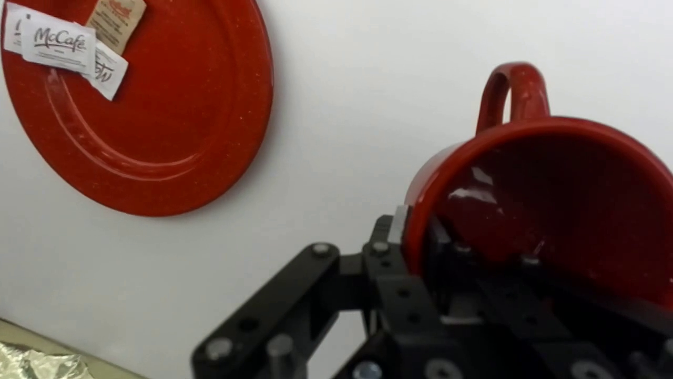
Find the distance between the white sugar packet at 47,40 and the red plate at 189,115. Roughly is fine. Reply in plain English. Close to 144 millimeters.
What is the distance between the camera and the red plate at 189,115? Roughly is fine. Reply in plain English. Roughly 354 millimeters from the viewpoint.
